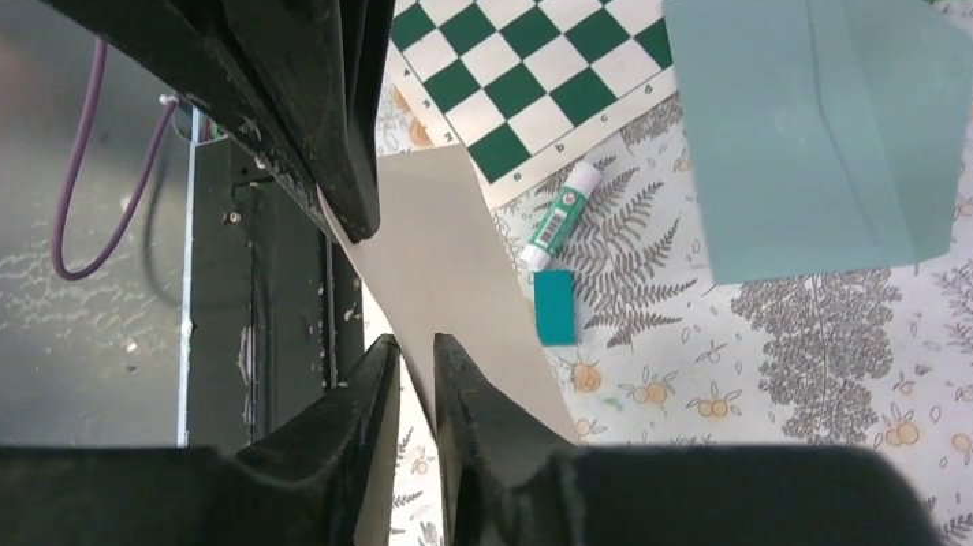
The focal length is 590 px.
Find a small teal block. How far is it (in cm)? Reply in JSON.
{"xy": [552, 281], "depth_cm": 39.9}
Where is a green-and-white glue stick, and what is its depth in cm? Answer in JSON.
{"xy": [569, 204], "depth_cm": 40.3}
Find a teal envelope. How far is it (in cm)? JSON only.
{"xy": [826, 67], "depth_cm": 39.3}
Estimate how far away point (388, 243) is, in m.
0.168
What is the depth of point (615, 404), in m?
0.378
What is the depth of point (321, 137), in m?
0.125
